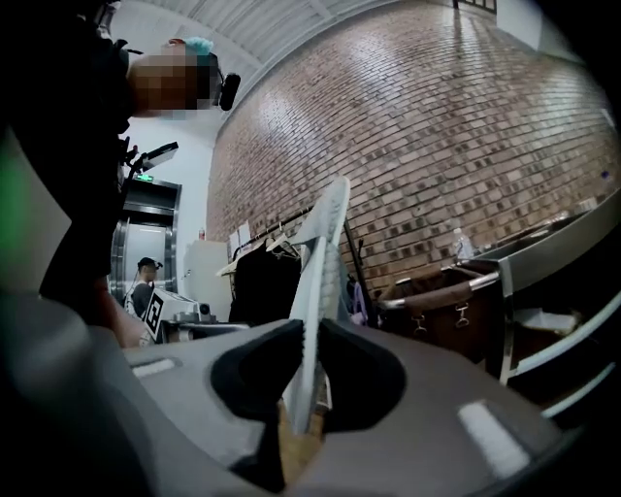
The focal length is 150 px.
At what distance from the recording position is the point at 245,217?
5.092ft

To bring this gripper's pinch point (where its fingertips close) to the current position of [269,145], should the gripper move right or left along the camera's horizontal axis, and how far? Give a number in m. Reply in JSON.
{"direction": "left", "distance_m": 0.476}

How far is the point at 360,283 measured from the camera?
0.593m

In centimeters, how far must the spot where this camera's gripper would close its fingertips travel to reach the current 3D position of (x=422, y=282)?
73.9

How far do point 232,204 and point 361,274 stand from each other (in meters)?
1.885

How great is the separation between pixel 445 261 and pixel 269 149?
1833 mm

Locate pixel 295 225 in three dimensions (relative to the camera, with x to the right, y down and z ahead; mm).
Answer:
(-128, -180, 1124)

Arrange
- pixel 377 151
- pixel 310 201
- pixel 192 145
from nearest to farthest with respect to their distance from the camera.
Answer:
1. pixel 377 151
2. pixel 310 201
3. pixel 192 145

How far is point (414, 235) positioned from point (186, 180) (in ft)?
11.941

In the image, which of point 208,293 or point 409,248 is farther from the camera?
point 208,293

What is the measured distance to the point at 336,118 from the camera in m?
0.950

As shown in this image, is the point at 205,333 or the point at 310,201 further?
the point at 310,201

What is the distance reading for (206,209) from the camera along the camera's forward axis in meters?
2.477

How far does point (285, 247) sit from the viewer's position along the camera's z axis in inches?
34.76

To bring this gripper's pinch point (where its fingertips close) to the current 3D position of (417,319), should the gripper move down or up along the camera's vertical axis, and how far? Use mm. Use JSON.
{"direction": "down", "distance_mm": 117}

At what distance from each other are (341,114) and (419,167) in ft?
2.581

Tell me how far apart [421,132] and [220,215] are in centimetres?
248.2

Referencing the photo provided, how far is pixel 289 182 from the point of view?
1.186 meters

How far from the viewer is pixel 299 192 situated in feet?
3.669

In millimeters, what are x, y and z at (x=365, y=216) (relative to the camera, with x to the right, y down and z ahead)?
(311, -186, 818)

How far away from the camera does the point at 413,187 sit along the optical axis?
2.182 feet

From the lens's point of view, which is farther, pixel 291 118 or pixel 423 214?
pixel 291 118

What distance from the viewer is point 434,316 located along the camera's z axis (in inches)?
10.52

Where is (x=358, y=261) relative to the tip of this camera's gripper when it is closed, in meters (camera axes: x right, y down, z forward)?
(0.204, 0.001, 0.498)

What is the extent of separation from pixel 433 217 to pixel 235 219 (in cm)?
192.6

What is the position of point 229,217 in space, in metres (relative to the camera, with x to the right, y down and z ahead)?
(-1.113, -0.418, 1.809)

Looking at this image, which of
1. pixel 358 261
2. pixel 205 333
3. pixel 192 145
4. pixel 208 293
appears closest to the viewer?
pixel 205 333
